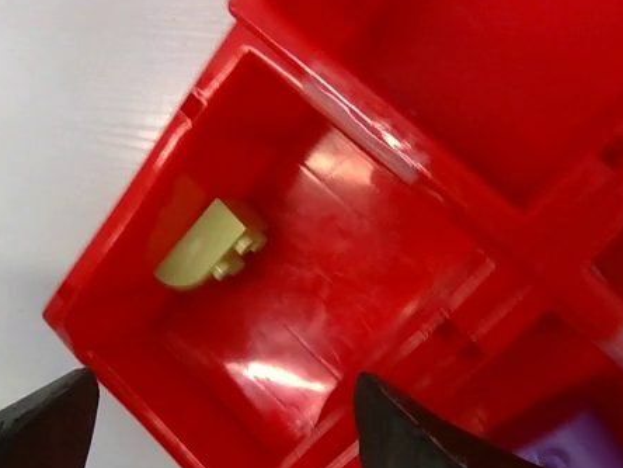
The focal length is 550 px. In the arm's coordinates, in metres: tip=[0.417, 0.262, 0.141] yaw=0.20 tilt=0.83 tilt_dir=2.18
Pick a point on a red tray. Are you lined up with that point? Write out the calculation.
Red tray: at (507, 308)
Going straight down, the gripper lands at: (335, 324)
Error right in the picture: about 0.069 m
Error up in the picture: about 0.019 m
Picture right, in the arm's axes = (cos(yaw), sin(yaw)) = (cos(0.20), sin(0.20)) = (0.980, 0.199)
Picture up, in the arm's axes = (-sin(yaw), cos(yaw)) = (-0.199, 0.980)
Move = error right * picture right + error up * picture up = 0.069 * (0.980, 0.199) + 0.019 * (-0.199, 0.980) = (0.064, 0.032) m
New position = tip + move = (0.417, 0.262) + (0.064, 0.032) = (0.481, 0.294) m
Distance to move = sqrt(0.064^2 + 0.032^2) = 0.072 m
Lined up (within 0.02 m)? 0.072 >= 0.02, so no
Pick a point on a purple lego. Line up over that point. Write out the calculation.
Purple lego: at (578, 449)
Going straight down, the gripper lands at: (335, 324)
Error right in the picture: about 0.096 m
Error up in the picture: about -0.034 m
Picture right, in the arm's axes = (cos(yaw), sin(yaw)) = (cos(0.20), sin(0.20)) = (0.980, 0.199)
Picture up, in the arm's axes = (-sin(yaw), cos(yaw)) = (-0.199, 0.980)
Move = error right * picture right + error up * picture up = 0.096 * (0.980, 0.199) + (-0.034) * (-0.199, 0.980) = (0.101, -0.014) m
New position = tip + move = (0.417, 0.262) + (0.101, -0.014) = (0.518, 0.248) m
Distance to move = sqrt(0.101^2 + (-0.014)^2) = 0.102 m
Lined up already (within 0.02 m)? 0.102 >= 0.02, so no
